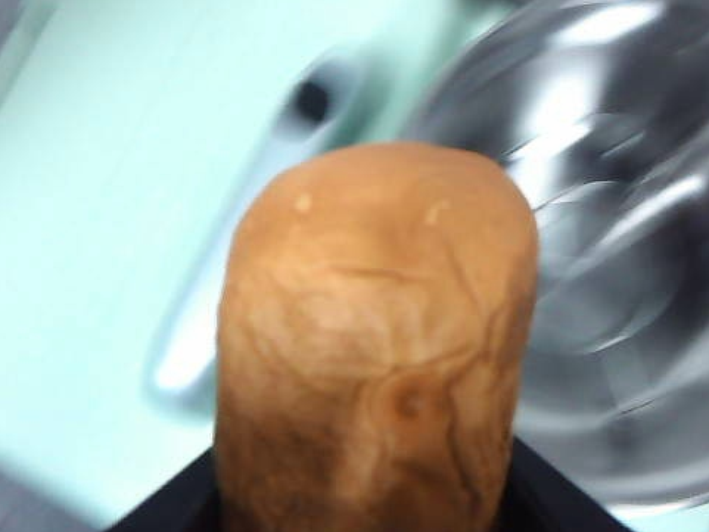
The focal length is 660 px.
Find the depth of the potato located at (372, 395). The camera sees the potato located at (372, 395) at a depth of 3.3 inches.
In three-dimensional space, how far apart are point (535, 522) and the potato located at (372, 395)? The real-world distance between point (535, 522) and the potato located at (372, 395) is approximately 1.1 inches.
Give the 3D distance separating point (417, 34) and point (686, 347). In the real scene, point (417, 34) and point (686, 347) are separated by 6.0 inches, point to point.
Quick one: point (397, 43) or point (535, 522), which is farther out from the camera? Of point (535, 522) and point (397, 43), the more distant from the viewpoint is point (397, 43).
